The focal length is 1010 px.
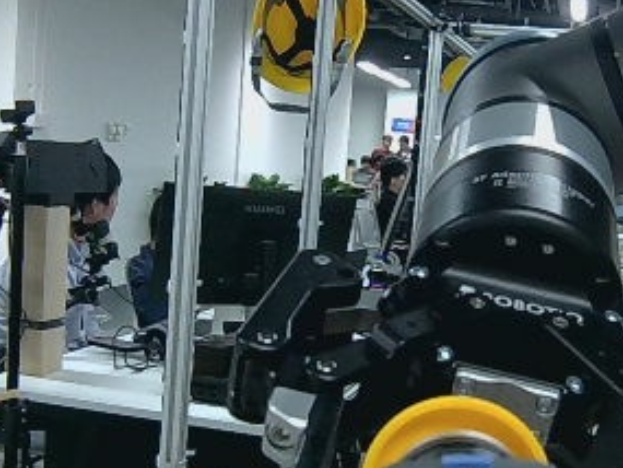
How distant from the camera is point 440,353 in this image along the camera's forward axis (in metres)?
0.294

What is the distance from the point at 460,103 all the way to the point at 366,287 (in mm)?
138

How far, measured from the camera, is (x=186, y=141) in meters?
1.470

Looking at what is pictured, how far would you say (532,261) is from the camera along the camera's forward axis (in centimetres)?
32.0

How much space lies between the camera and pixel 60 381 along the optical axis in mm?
2224

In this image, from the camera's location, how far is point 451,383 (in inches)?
11.45

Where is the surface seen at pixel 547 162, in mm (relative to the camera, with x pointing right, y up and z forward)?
(82, 25, 348)

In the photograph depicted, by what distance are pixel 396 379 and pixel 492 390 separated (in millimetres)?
30

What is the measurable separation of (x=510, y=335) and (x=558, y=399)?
2.4 cm

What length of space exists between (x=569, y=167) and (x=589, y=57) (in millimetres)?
92

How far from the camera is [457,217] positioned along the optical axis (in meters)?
0.321

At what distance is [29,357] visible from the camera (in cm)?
220.5

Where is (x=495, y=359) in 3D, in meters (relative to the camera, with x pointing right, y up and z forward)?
(0.054, -0.037, 0.294)

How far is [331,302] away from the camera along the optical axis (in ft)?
0.994

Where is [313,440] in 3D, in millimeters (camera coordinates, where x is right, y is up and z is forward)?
(1, -56, 271)

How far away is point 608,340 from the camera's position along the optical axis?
28.9 cm

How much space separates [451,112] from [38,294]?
1872 millimetres

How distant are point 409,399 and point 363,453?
26 millimetres
